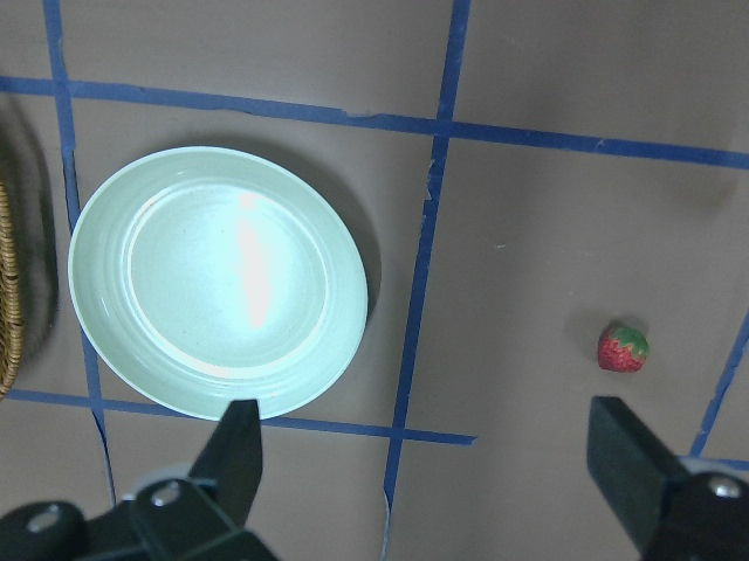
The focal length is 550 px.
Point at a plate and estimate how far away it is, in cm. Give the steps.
Pixel: (217, 274)
Endpoints: (71, 285), (364, 279)
Apparent size = √((364 - 71)² + (285 - 279)²) = 293 px
True size ≈ 19.4 cm
Distance from the camera = focal length × true size / apparent size = 550 × 19.4 / 293 = 36.4 cm
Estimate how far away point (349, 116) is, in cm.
34.0
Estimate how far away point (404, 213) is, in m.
0.36
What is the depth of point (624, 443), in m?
0.12
